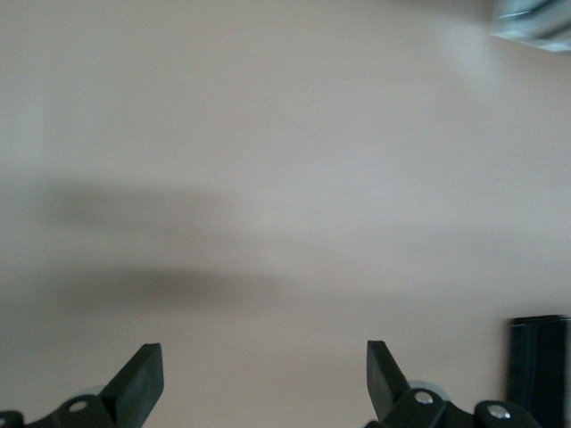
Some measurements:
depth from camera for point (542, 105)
around 35.4 centimeters

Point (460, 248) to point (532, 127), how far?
around 14.5 centimeters

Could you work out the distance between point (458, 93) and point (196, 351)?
around 35.0 centimeters

